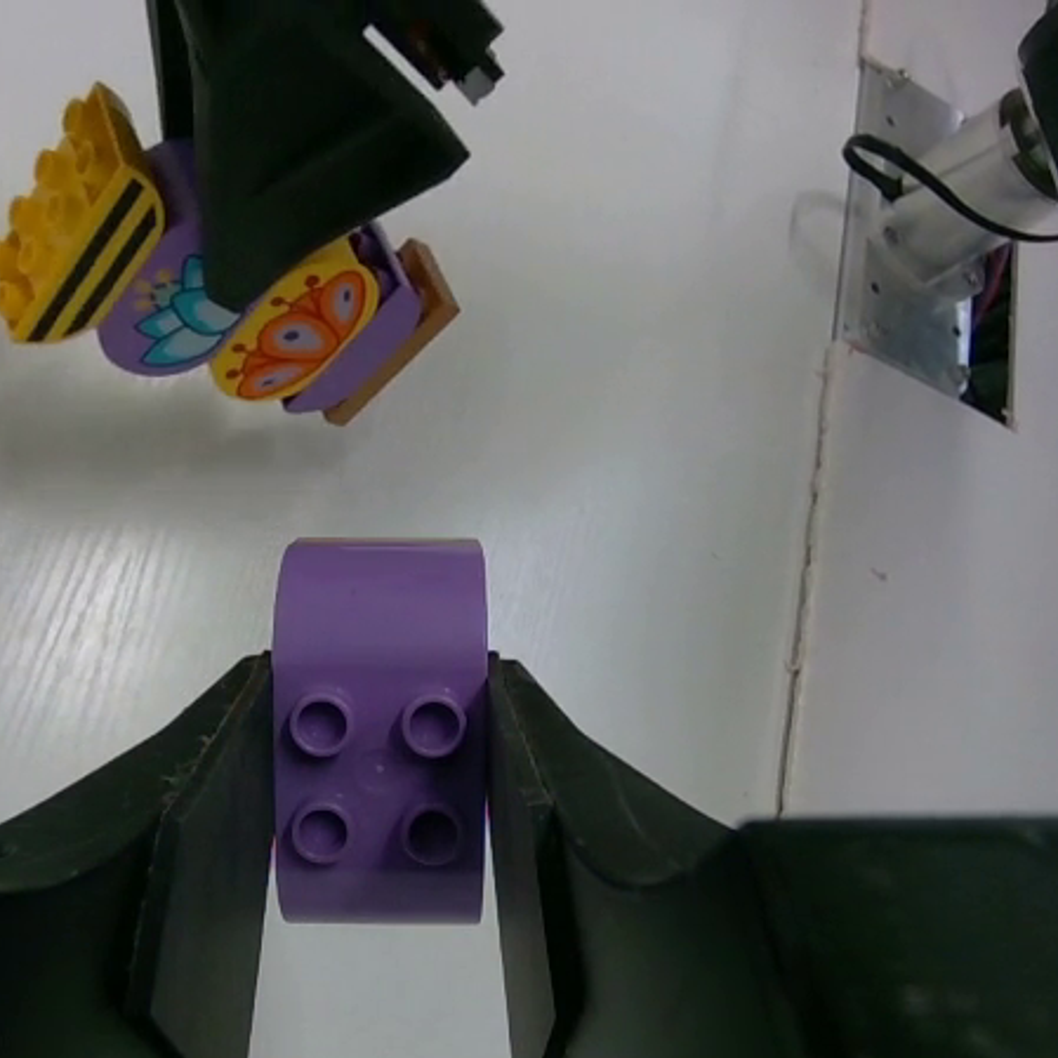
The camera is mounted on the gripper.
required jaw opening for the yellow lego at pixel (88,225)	3.4 cm.
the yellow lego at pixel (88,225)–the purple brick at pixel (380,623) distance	14.7 cm.
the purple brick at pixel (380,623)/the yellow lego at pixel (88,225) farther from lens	The yellow lego.
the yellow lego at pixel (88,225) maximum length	6.2 cm.
